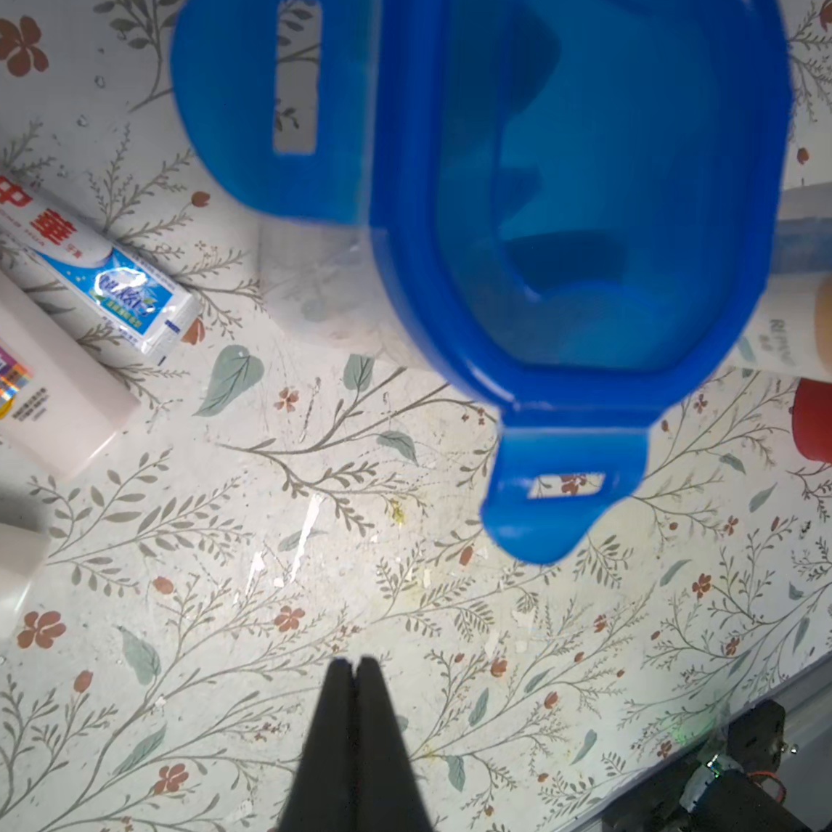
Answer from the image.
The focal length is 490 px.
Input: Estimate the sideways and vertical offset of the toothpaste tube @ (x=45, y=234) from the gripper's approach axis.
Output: 99 mm to the left; 63 mm up
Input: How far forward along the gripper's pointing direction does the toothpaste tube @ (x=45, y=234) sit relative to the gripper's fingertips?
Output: 104 mm
